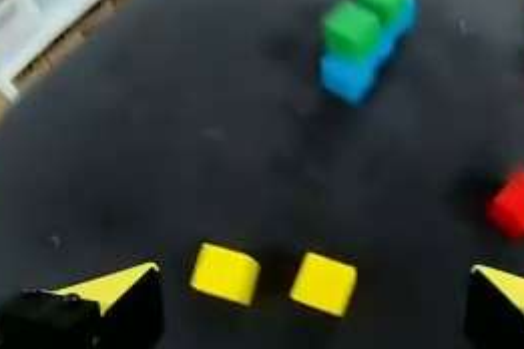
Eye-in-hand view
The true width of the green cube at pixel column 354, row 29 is 4 cm.
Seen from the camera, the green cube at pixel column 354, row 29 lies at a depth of 30 cm.
